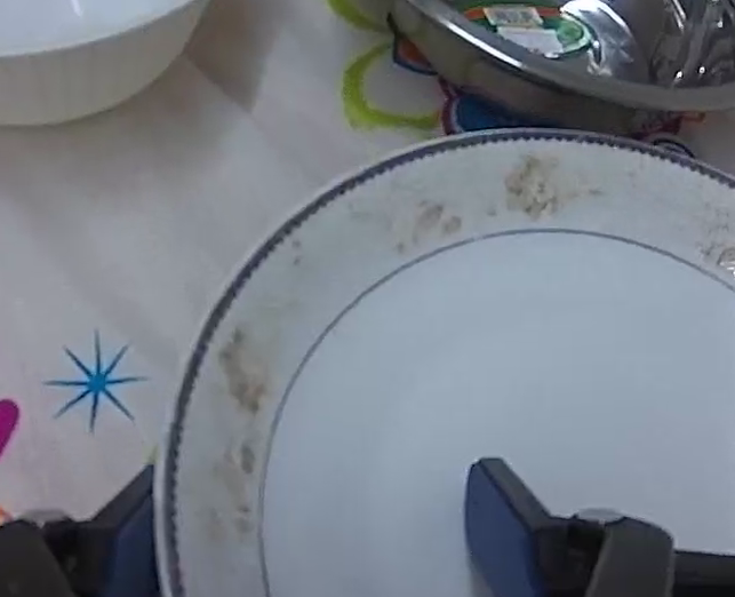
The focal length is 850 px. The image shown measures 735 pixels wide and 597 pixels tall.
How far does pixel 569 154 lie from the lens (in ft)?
0.60

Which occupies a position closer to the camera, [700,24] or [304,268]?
[304,268]

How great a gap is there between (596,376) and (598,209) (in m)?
0.04

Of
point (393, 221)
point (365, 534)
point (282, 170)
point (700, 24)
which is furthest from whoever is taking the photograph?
point (700, 24)

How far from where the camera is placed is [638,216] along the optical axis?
0.19m

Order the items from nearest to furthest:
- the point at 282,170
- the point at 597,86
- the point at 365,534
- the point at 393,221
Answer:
the point at 365,534, the point at 393,221, the point at 597,86, the point at 282,170

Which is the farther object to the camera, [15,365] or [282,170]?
[282,170]

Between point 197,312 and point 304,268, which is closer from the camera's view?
point 304,268

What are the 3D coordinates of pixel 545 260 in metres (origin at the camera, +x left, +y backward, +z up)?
(-0.039, -0.183, 0.008)

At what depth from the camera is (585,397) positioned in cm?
17.5

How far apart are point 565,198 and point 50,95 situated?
0.394 ft

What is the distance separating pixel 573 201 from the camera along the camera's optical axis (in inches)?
7.30

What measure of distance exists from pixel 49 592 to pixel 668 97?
0.567ft

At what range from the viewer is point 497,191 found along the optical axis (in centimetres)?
18.1

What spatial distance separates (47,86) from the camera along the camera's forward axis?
17.9cm

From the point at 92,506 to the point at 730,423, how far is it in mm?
137

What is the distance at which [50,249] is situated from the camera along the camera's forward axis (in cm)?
19.0

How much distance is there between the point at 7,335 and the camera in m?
0.18

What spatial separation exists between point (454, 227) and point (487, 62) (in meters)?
0.05

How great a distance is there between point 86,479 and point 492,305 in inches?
3.61

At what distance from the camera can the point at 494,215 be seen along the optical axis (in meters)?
0.18

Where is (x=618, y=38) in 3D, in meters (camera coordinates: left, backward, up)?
(-0.080, -0.254, 0.082)

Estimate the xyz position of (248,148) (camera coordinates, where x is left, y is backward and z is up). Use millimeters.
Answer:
(31, -217, 39)
